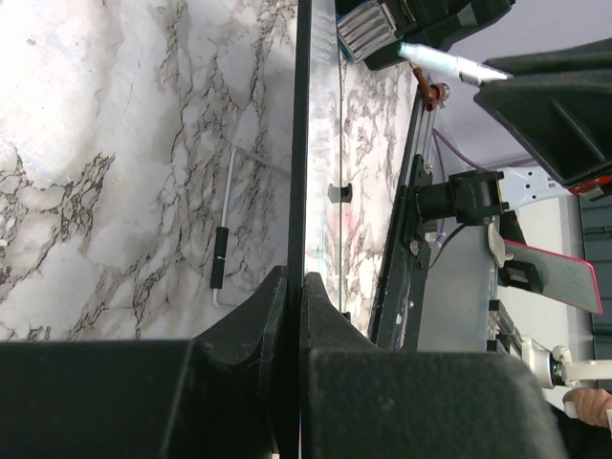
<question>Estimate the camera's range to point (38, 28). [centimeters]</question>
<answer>23.4cm</answer>
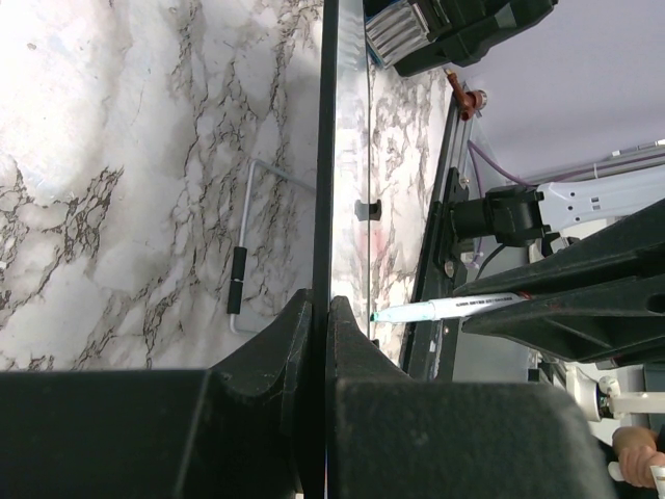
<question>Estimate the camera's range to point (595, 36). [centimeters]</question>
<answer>68.5cm</answer>
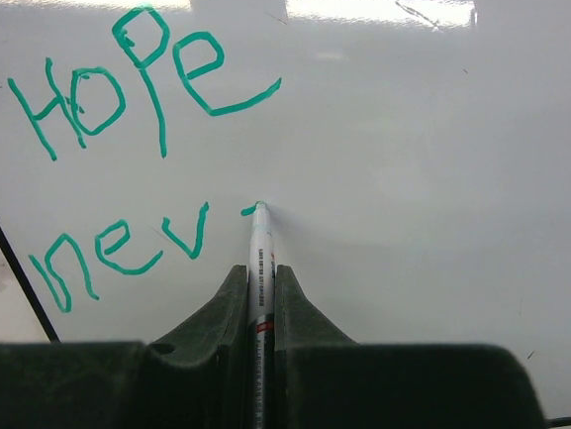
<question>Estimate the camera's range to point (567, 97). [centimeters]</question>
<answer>16.6cm</answer>
